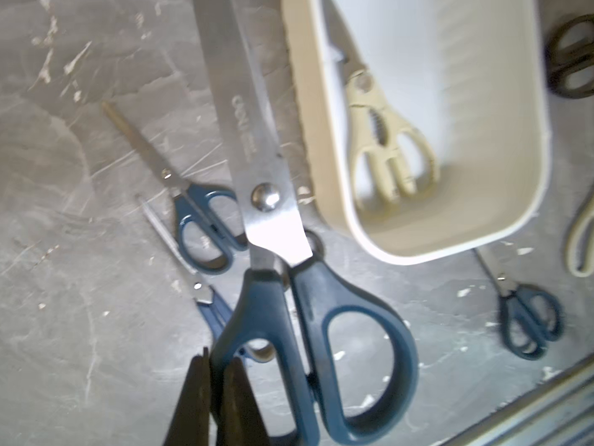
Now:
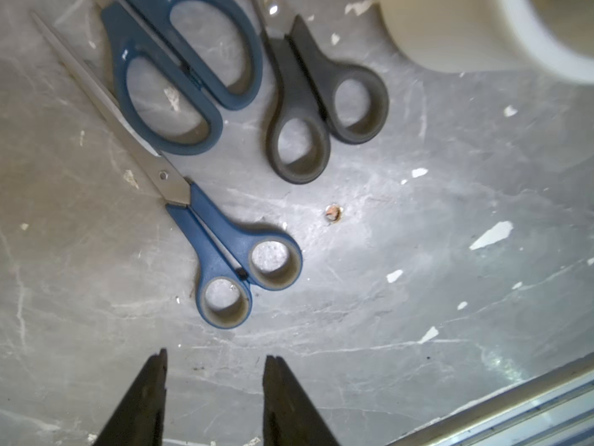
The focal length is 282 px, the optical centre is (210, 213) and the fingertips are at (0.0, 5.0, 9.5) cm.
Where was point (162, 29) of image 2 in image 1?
[203, 208]
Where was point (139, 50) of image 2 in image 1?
[191, 218]
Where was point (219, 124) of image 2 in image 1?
[231, 257]
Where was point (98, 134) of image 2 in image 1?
[161, 259]
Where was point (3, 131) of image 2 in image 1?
[107, 255]
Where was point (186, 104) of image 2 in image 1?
[213, 245]
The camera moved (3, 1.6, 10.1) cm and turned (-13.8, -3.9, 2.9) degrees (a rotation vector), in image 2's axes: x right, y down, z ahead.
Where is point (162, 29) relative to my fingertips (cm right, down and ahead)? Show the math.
In image 1: (203, 208)
Lens distortion: small, but non-square pixels can throw off triangulation
Depth ≈ 11.9 cm
Right of the camera ≈ -2.1 cm
Down from the camera ≈ -7.3 cm
From the fingertips = (right, down, depth) − fingertips = (-2.1, -7.3, 11.9) − (0.0, 5.0, 9.5) = (-2.1, -12.3, 2.4) cm
Between the fingers? no
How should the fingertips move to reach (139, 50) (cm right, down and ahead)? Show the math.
In image 1: (191, 218)
Lens distortion: small, but non-square pixels can throw off triangulation
Depth ≈ 12.2 cm
Right of the camera ≈ -3.1 cm
Down from the camera ≈ -6.6 cm
From the fingertips = (right, down, depth) − fingertips = (-3.1, -6.6, 12.2) − (0.0, 5.0, 9.5) = (-3.1, -11.6, 2.7) cm
Between the fingers? no
